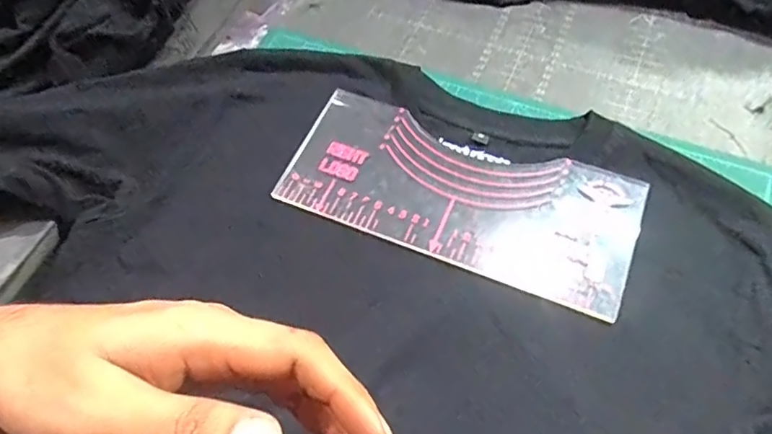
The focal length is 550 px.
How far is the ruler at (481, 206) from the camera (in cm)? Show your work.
Endpoints: (302, 145), (633, 255)
Real size ≈ 26.1 cm
Size in pixels = √((633 - 302)² + (255 - 145)²) = 349 px
Depth = focal length × real size / size in pixels = 550 × 26.1 / 349 = 41.1 cm
